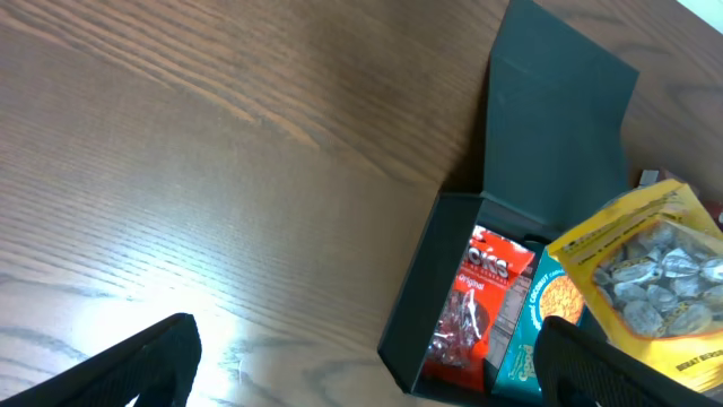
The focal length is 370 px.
Between the spot at pixel column 182, row 215 and the spot at pixel column 451, row 33, what's closest to the camera?
a: the spot at pixel column 182, row 215 b: the spot at pixel column 451, row 33
a
The spot at pixel column 555, row 388 and the spot at pixel column 698, row 356: which one is nearer to the camera?
a: the spot at pixel column 555, row 388 b: the spot at pixel column 698, row 356
a
Checking: how far is the spot at pixel column 38, row 145 from my camera right now?
a: 62.1 cm b: 90.1 cm c: 42.8 cm d: 29.5 cm
d
depth from camera for the spot at pixel column 337, row 331
a: 37.4 cm b: 75.1 cm c: 53.0 cm
a
What depth does the camera see the spot at pixel column 384, row 206 at?
a: 37.9 cm b: 77.1 cm
a
Estimate the true distance between the spot at pixel column 555, row 388 and the spot at pixel column 182, row 215.
a: 47.6 cm b: 14.6 cm c: 32.1 cm d: 21.6 cm
c
